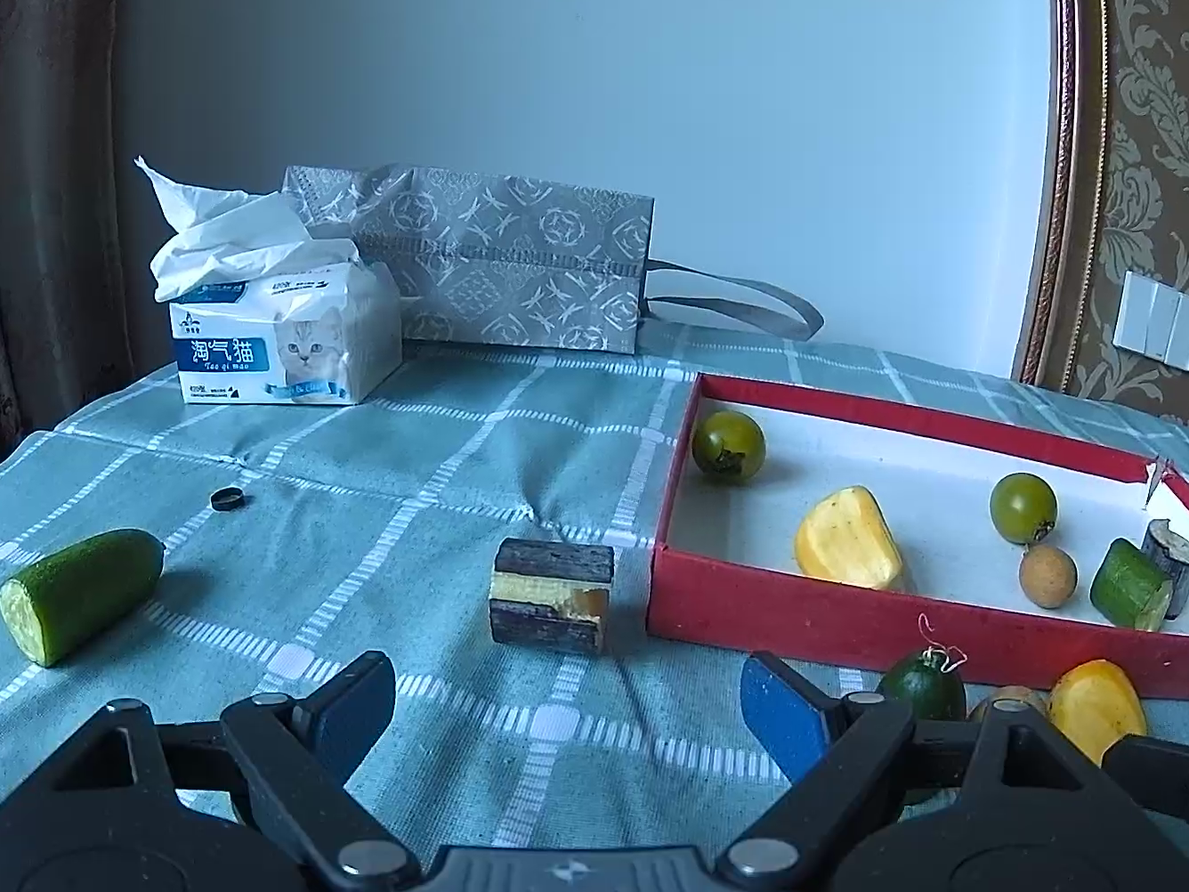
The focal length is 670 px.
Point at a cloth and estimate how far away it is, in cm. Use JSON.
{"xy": [381, 509], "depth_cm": 27.8}
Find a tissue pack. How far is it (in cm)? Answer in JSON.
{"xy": [311, 336], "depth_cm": 35.7}
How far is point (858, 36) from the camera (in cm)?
55.5
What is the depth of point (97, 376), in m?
0.815
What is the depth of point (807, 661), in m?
0.207
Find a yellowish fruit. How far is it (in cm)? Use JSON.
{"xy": [1093, 702], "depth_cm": 15.2}
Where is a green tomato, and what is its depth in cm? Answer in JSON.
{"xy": [727, 441], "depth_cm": 30.3}
